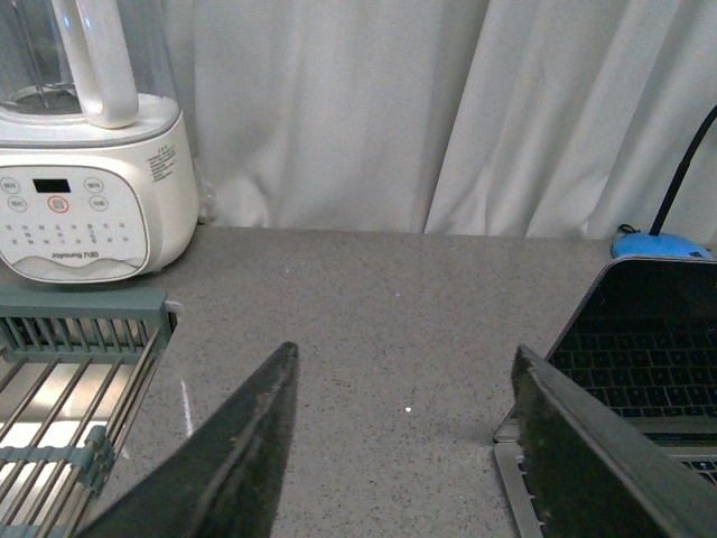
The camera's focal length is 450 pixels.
Is the gripper going to be short of the laptop even after moving 8.1 cm in the direction it points?
A) Yes
B) No
A
Is the laptop further left than the gripper is?
A) Yes
B) No
B
The white blender right of the gripper?
A) No
B) Yes
A
Project the fingertip-to-white blender vector onto the approach axis: how long is it?
A) 34 cm
B) 61 cm
C) 109 cm
A
